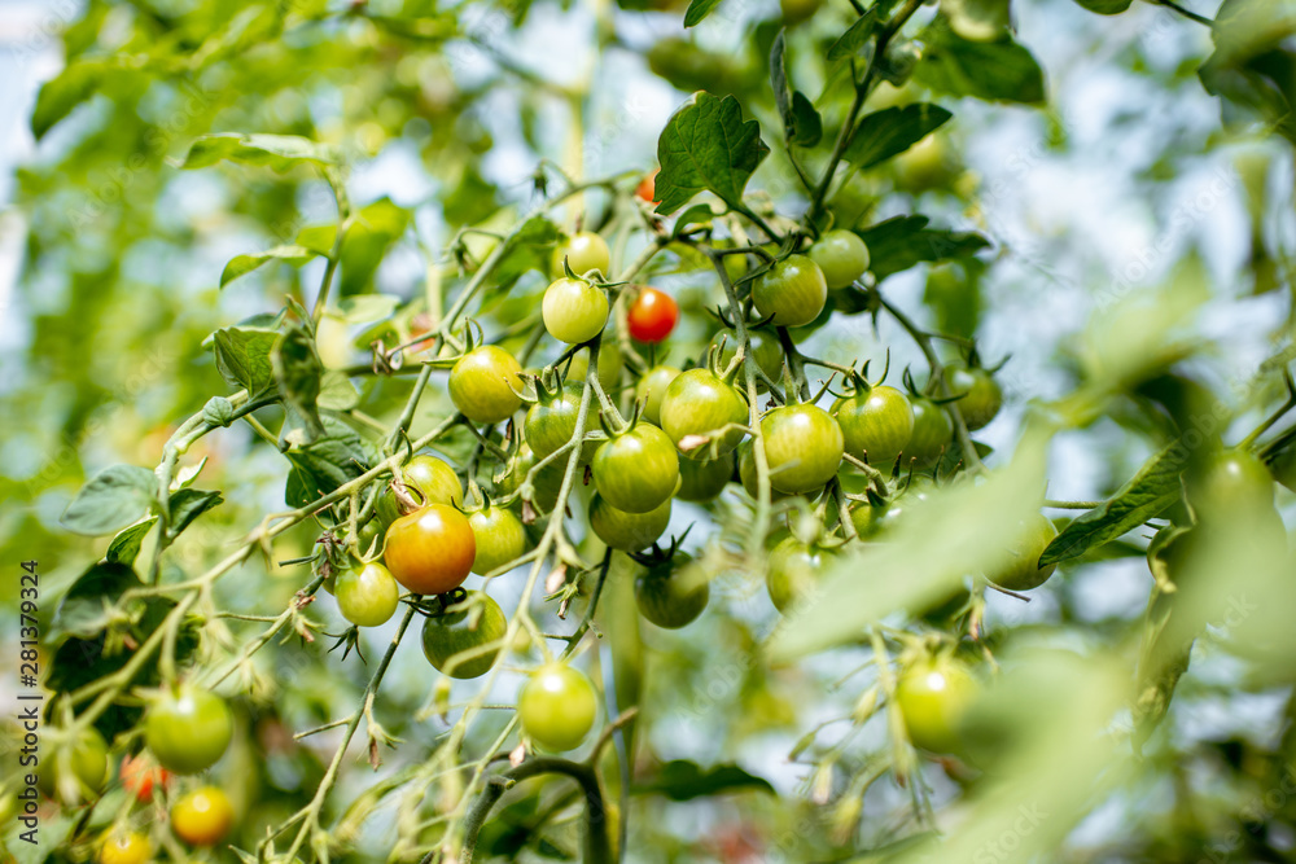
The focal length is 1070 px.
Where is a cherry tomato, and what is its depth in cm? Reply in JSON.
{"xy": [430, 549], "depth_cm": 29.3}
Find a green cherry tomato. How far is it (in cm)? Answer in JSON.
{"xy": [801, 447], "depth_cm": 28.9}
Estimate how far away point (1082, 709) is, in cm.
20.3
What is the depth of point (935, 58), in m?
0.427
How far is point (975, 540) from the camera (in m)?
0.201
